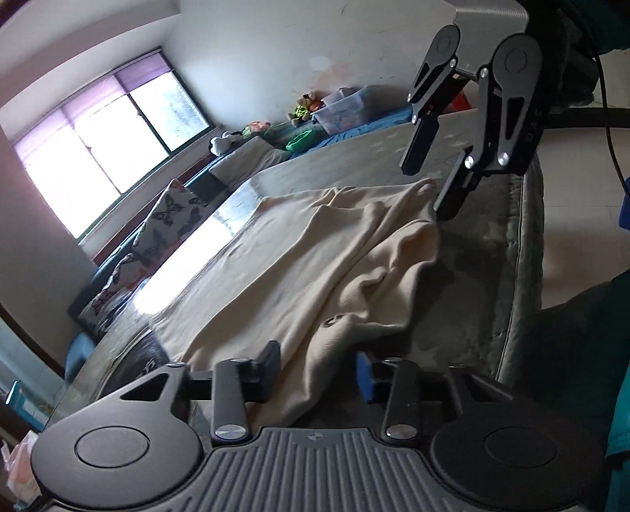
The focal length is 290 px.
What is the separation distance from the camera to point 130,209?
2.32 metres

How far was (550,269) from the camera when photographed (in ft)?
2.65

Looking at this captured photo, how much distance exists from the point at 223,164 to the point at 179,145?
3.501 feet

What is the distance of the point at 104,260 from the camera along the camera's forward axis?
189.0cm

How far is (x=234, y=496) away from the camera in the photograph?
0.136 feet

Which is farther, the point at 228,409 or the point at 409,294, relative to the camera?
the point at 409,294

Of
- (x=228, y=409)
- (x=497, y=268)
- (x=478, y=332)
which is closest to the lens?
(x=228, y=409)

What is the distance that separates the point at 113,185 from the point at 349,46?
245.7 cm

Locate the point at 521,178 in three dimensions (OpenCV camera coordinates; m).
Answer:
(0.177, -0.086, 0.196)

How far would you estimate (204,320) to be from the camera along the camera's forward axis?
0.30 m

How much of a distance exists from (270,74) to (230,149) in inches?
31.21

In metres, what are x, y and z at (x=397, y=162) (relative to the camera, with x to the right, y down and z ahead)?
(0.104, -0.147, 0.343)

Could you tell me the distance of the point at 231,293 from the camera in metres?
0.30

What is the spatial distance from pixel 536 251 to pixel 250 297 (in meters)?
0.23

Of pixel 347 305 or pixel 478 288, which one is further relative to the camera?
pixel 347 305

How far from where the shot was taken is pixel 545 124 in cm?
10.2

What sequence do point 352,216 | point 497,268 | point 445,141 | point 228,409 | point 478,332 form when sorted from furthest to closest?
point 445,141, point 352,216, point 497,268, point 478,332, point 228,409

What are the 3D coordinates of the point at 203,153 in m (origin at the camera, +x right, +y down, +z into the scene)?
(-1.227, -1.357, 2.810)

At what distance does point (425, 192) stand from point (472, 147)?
8.5 cm

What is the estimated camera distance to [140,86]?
2242 millimetres

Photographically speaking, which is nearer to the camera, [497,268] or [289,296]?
[497,268]

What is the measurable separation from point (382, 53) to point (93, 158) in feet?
8.96

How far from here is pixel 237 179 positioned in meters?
2.22
